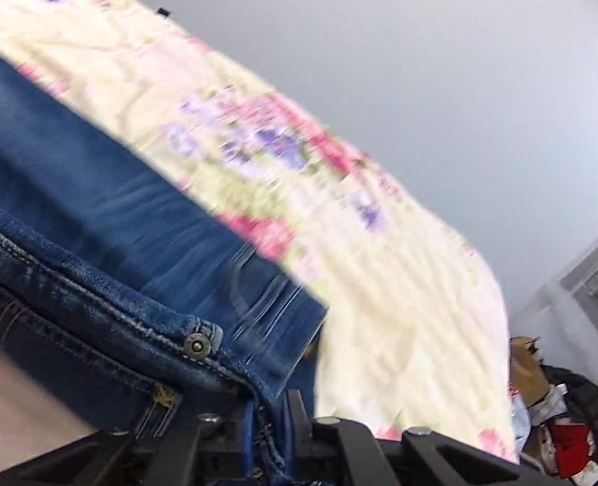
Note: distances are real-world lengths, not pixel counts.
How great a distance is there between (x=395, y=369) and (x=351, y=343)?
0.06m

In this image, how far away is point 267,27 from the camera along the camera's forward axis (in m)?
1.92

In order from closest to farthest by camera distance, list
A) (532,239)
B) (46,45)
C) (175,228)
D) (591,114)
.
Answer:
(175,228) < (46,45) < (591,114) < (532,239)

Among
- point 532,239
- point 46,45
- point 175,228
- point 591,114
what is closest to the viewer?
point 175,228

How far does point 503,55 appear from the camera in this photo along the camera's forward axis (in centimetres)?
160.9

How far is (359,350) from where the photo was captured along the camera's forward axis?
1.473ft

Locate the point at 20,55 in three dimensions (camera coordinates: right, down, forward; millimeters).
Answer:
(-409, -304, 487)

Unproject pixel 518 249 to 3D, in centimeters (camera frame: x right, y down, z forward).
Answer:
(110.5, 0.3, 190.7)

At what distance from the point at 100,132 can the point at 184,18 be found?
78.28 inches

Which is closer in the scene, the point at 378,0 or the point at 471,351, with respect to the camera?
the point at 471,351

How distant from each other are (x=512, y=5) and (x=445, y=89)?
56.1 centimetres

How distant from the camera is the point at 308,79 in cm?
194.5

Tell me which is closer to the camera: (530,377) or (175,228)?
(175,228)

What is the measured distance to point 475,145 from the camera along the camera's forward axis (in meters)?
1.80

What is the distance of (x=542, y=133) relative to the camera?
1.67 metres

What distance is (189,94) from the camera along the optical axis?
675 mm

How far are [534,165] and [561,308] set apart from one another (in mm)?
791

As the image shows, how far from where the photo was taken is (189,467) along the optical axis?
2.68 inches

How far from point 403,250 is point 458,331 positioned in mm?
168

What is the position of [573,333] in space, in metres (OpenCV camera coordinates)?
(1.533, 0.442, 1.923)

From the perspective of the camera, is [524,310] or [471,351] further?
[524,310]

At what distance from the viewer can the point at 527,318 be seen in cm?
201.2

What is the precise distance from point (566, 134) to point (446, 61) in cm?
64.9
